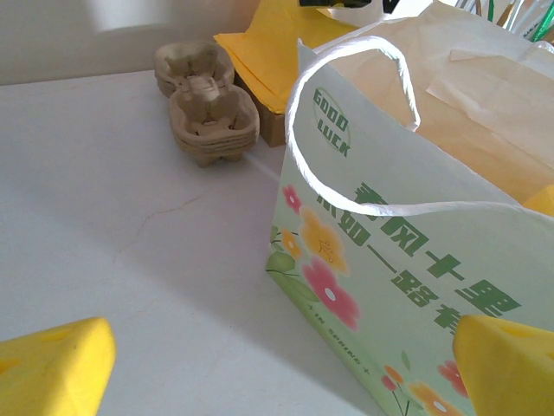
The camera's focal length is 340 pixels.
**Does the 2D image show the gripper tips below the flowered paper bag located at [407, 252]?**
yes

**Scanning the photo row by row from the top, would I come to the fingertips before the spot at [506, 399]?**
yes

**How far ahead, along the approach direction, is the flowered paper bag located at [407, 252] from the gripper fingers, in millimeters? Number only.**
75

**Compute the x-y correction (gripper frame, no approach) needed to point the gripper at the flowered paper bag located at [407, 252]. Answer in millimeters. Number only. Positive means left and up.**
[-63, -22]

